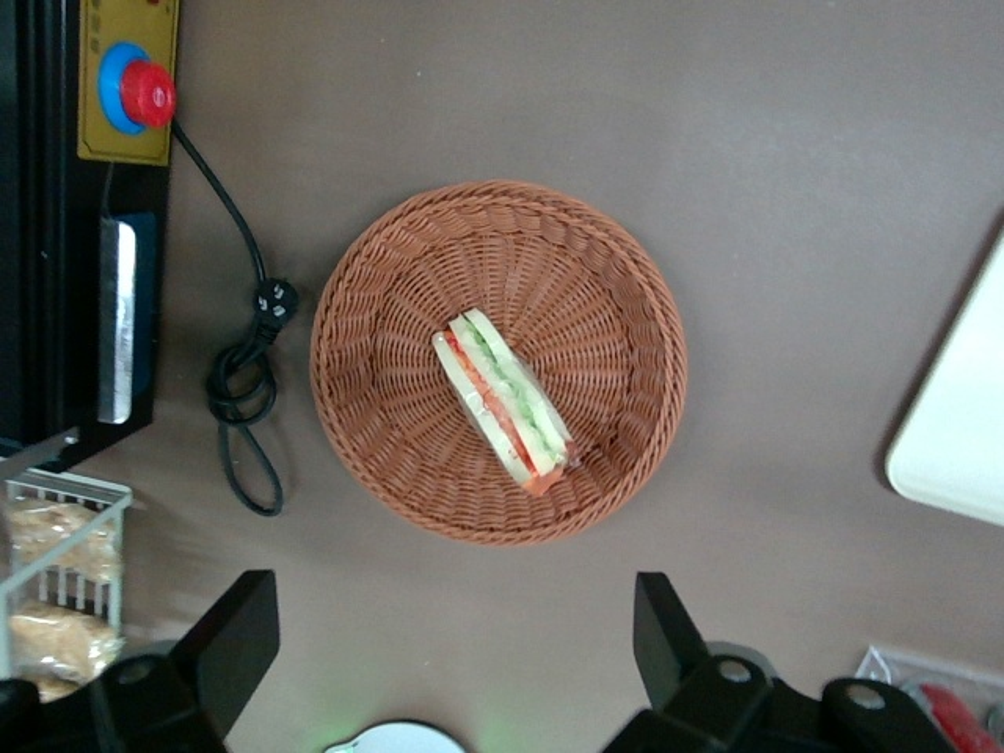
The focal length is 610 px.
Q1. the basket near x=369, y=267 broader than 20 cm
Return JSON.
A1. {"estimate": true}

Q2. distance camera the basket near x=369, y=267
Answer in centimeters. Return JSON.
A2. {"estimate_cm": 46.7}

